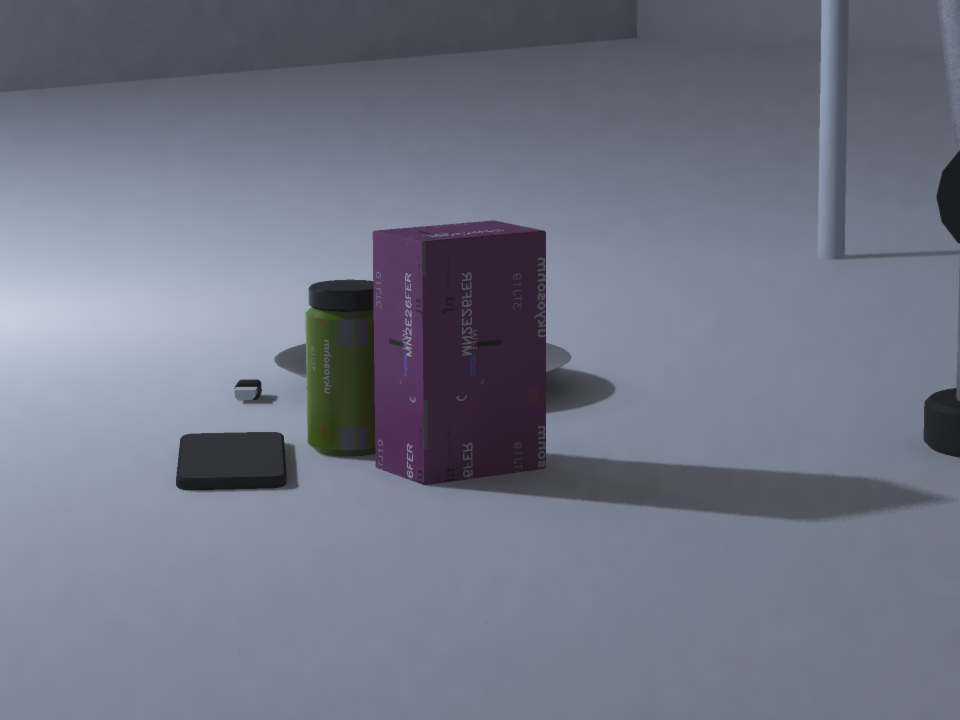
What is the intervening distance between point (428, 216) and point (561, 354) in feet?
3.488

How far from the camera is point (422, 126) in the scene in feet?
14.512

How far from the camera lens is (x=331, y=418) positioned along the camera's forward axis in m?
2.031

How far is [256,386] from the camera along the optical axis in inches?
88.40

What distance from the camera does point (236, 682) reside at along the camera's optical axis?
1490 mm

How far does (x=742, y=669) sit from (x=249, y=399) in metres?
0.804

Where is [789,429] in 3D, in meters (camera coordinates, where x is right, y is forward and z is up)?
(0.229, 2.125, -0.051)

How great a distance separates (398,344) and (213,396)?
347 millimetres

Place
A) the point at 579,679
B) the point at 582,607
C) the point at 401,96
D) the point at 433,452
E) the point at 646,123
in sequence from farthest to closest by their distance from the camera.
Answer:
the point at 401,96, the point at 646,123, the point at 433,452, the point at 582,607, the point at 579,679

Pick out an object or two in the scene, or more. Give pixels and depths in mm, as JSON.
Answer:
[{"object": "box", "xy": [459, 350], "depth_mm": 1944}, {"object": "jar", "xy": [340, 368], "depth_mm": 2022}]

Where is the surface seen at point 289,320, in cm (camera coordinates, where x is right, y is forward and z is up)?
(-17.4, 262.4, 3.6)

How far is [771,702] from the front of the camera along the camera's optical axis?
1450 millimetres

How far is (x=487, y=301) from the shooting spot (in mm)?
1950

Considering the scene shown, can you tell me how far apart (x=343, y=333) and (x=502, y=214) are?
1.364 meters

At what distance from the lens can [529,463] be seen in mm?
1988

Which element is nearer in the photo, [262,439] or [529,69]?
[262,439]

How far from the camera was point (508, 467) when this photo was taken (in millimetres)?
1979

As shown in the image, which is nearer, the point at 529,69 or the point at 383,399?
the point at 383,399
